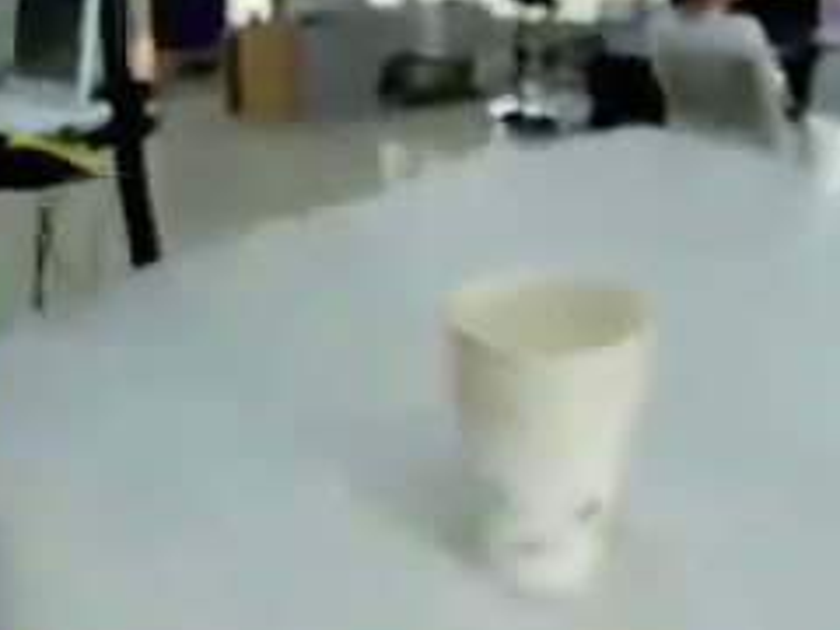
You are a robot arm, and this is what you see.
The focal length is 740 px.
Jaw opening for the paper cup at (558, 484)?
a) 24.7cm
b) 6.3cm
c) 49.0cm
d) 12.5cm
b
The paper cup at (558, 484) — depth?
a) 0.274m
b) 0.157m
a
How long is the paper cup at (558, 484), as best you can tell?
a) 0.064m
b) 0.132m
b
